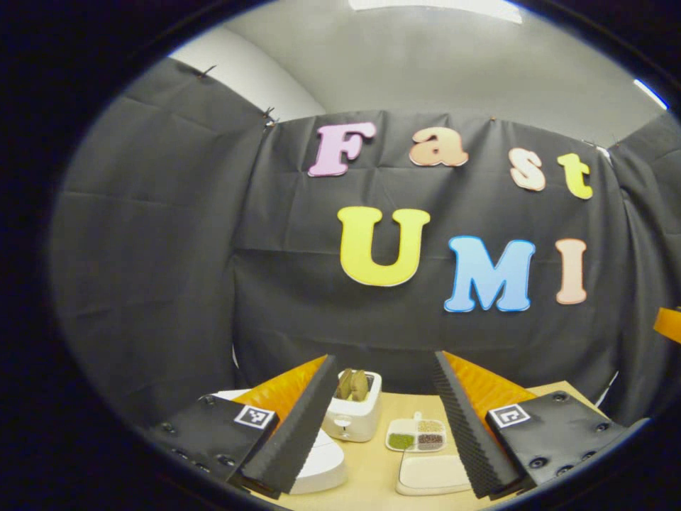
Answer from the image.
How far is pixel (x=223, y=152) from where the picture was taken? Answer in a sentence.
The camera is separated from pixel (x=223, y=152) by 63.6 cm.

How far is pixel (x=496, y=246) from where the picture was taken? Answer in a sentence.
The camera is separated from pixel (x=496, y=246) by 54.7 cm.

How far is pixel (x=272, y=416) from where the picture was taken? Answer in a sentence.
The camera is separated from pixel (x=272, y=416) by 6.3 cm.

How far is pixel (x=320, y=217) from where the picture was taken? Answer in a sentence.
The camera is separated from pixel (x=320, y=217) by 70.1 cm.

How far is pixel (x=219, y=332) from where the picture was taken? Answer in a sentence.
The camera is separated from pixel (x=219, y=332) by 62.3 cm.

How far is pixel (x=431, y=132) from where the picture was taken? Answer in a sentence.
The camera is separated from pixel (x=431, y=132) by 60.5 cm.

